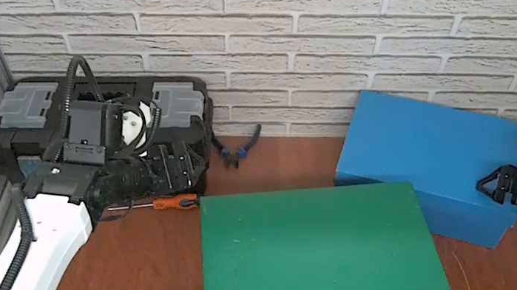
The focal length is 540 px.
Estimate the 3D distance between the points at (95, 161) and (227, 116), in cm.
62.8
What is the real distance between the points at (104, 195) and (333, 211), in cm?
35.7
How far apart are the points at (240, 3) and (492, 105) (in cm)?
61.3
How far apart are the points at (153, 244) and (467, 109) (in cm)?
73.9
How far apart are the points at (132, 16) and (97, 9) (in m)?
0.066
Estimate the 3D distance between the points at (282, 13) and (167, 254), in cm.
51.5
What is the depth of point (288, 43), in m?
1.086
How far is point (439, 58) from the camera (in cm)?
111.3
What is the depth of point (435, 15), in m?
1.035
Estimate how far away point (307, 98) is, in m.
1.190
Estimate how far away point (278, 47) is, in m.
1.092
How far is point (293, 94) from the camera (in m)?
1.186
